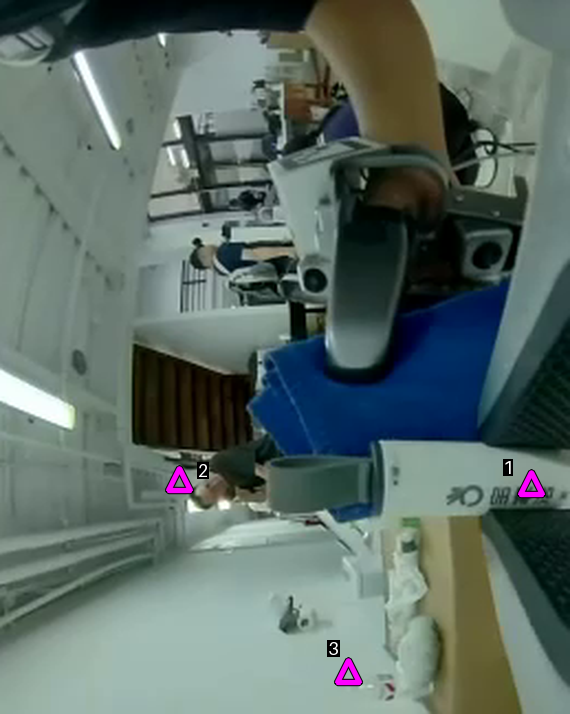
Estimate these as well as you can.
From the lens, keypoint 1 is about 9cm away.
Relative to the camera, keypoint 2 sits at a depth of 427cm.
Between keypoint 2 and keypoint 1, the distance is 473cm.
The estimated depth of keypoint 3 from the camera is 77cm.
